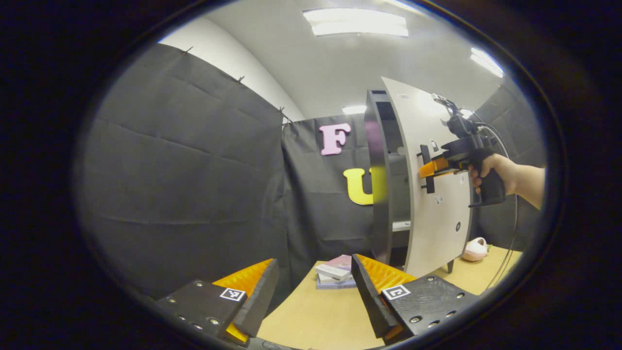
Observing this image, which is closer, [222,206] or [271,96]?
[222,206]

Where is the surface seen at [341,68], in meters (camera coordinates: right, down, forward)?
(0.495, -1.929, 1.848)

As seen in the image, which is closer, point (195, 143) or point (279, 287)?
point (195, 143)

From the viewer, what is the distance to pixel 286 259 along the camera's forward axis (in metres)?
1.080

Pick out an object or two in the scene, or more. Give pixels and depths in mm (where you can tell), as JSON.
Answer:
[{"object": "pale shelf", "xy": [401, 225], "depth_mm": 513}, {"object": "wooden table", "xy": [311, 316]}, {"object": "white cabinet door", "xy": [437, 228]}, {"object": "pink plush toy", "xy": [475, 249]}]

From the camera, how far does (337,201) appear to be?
1137 mm

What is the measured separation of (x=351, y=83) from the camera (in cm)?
222.6

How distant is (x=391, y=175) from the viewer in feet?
2.530

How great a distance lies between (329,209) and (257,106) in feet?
3.601

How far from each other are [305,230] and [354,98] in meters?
2.870

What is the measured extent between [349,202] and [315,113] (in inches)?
117.05

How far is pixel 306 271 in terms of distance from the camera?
1.036 metres

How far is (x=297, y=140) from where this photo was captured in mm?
1418

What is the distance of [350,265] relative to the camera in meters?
0.652

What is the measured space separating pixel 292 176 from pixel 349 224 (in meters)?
0.627

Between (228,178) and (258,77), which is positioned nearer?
(228,178)

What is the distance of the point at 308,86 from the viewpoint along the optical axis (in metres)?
2.386

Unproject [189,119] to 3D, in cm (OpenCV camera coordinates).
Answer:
(-59.6, -31.6, 54.4)
